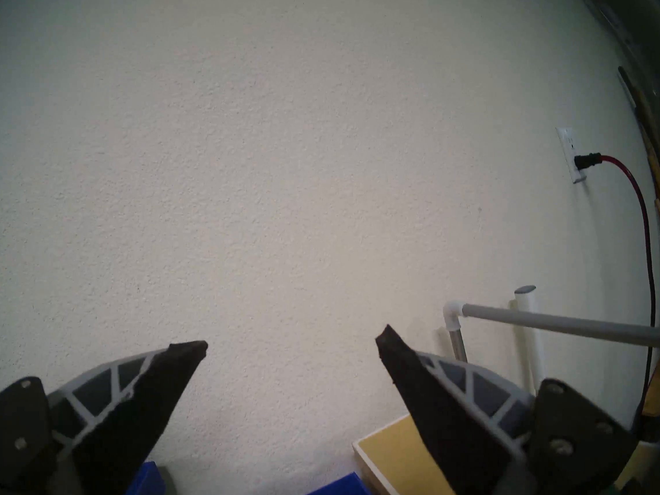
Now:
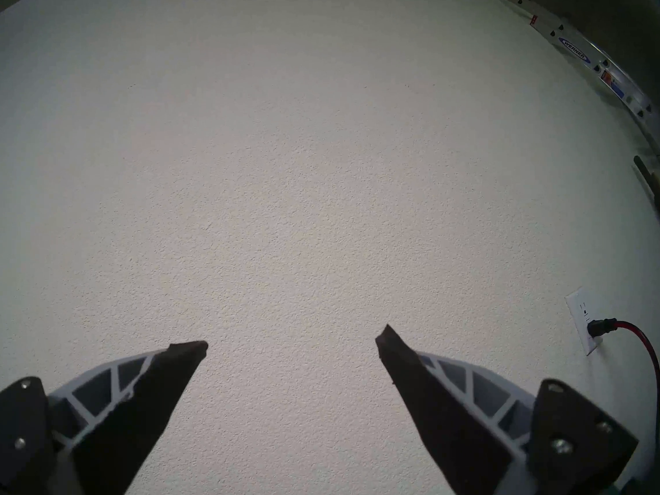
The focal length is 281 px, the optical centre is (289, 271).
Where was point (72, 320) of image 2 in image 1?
[82, 73]
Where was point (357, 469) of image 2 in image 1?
[384, 219]
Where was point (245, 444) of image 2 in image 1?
[279, 186]
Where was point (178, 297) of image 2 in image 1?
[200, 45]
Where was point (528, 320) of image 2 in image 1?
[527, 131]
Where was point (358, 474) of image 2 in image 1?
[385, 224]
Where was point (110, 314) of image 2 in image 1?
[125, 61]
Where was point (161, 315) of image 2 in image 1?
[183, 60]
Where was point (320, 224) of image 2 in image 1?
[345, 0]
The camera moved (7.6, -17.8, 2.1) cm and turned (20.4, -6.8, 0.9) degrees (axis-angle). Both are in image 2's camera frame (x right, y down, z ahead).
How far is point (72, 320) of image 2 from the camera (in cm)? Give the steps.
Same point in image 1: (82, 73)
Lens distortion: too large to triangulate
Estimated depth ≈ 33.2 cm
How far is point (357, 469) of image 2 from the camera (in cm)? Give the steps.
Same point in image 1: (384, 219)
Lens distortion: too large to triangulate
Estimated depth ≈ 30.3 cm
